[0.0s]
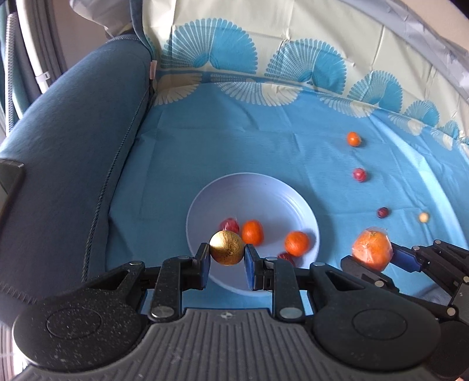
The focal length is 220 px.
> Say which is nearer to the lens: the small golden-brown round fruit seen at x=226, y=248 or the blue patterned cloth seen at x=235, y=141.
I'd say the small golden-brown round fruit.
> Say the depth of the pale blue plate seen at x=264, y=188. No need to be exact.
Roughly 36 cm from the viewpoint.
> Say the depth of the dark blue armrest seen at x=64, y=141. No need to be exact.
I'd estimate 23 cm.
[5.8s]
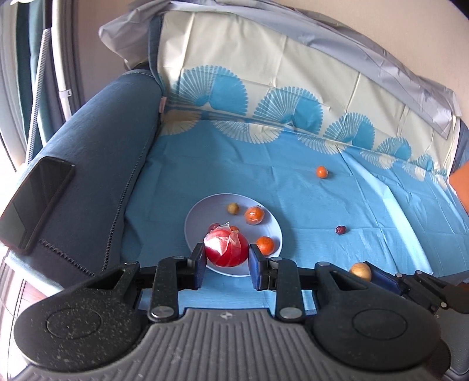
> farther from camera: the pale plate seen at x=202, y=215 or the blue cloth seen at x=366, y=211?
The blue cloth is more distant.
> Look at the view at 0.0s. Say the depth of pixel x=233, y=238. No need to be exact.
Close to 14 cm.
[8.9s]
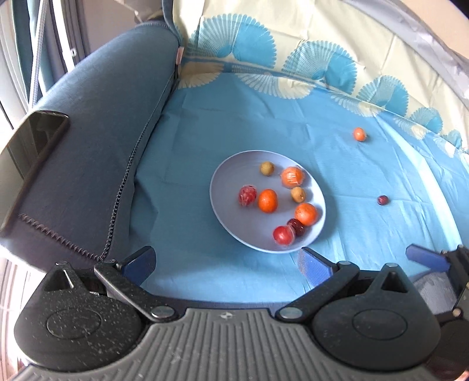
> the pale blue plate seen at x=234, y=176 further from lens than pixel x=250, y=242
yes
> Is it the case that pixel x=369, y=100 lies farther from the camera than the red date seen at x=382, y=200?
yes
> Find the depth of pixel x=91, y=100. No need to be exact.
Its depth is about 24 cm.
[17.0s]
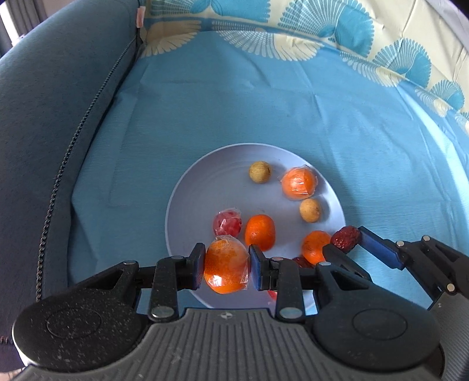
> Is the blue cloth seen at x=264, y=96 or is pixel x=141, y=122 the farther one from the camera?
The blue cloth seen at x=264, y=96 sits farther back.
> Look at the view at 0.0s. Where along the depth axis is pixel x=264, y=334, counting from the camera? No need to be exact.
About 5 cm from the camera.
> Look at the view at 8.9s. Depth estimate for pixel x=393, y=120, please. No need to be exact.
Pixel x=393, y=120 sits about 62 cm away.
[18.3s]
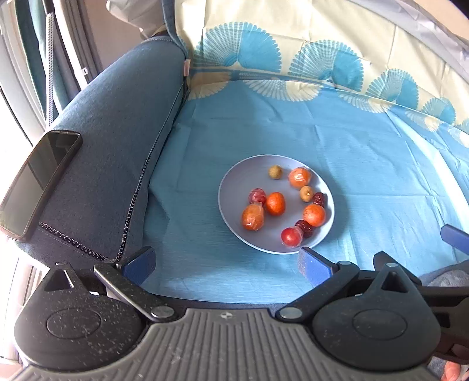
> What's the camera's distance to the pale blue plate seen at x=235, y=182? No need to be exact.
Depth: 38 cm.
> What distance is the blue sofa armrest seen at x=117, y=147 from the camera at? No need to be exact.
Roughly 29 cm.
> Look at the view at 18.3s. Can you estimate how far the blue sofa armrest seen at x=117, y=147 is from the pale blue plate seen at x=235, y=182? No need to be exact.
Somewhere around 20 cm.
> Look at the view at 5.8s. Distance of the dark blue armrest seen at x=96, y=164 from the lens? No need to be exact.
33 cm or so.
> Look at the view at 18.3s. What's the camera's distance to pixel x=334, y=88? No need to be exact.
That's 60 cm.
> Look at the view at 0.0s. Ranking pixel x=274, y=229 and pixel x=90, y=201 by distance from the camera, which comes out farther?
That would be pixel x=274, y=229.
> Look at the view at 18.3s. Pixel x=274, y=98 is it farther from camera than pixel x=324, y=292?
yes
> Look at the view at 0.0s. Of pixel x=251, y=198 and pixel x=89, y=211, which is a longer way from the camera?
Pixel x=251, y=198 is more distant.
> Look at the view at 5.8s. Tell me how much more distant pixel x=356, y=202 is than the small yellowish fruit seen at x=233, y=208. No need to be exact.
Depth difference is 12 cm.
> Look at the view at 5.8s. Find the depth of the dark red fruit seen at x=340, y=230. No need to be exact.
That's 49 cm.
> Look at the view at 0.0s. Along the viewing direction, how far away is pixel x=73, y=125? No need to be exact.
24 cm, roughly.
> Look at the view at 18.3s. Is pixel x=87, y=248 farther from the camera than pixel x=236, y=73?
no
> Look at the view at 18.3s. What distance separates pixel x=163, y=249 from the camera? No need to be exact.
That's 31 cm.
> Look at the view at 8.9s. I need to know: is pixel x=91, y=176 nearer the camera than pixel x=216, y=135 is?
yes
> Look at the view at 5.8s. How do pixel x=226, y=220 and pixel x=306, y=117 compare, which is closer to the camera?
The closer one is pixel x=226, y=220.
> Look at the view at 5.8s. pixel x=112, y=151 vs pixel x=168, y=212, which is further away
Pixel x=168, y=212 is further away.
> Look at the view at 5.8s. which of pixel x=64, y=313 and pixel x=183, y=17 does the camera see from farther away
I'd go with pixel x=183, y=17.
